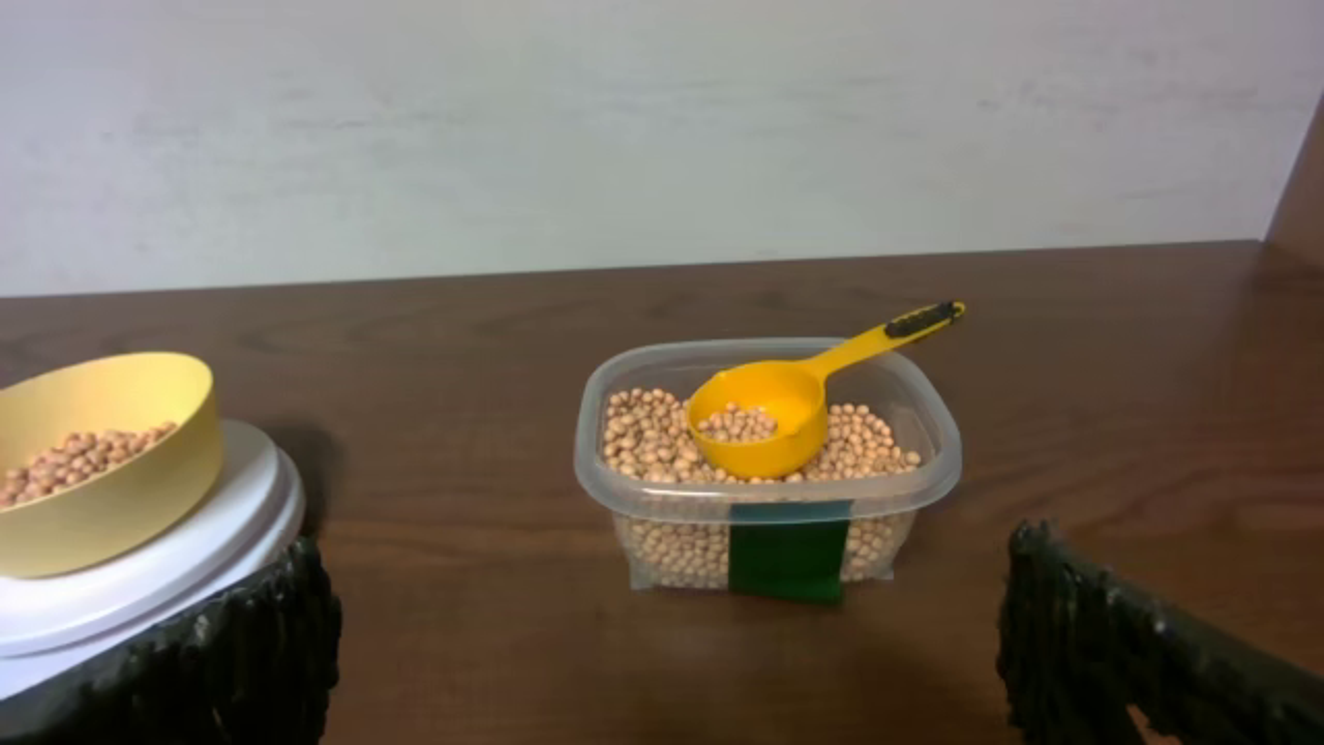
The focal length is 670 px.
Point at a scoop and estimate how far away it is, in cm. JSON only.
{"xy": [778, 383], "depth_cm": 31.0}
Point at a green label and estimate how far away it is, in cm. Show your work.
Location: (789, 549)
Edge pixels: (732, 548), (843, 552)
Apparent span = sqrt((843 - 732)^2 + (552 - 548)^2) = 111 px
Physical span ≈ 4.5 cm
Depth = focal length * physical span / apparent span = 670 * 4.5 / 111 = 27.2 cm
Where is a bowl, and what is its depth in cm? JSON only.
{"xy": [131, 392], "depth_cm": 33.2}
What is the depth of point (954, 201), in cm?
59.3
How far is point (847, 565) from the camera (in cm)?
28.6
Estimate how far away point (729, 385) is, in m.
0.316
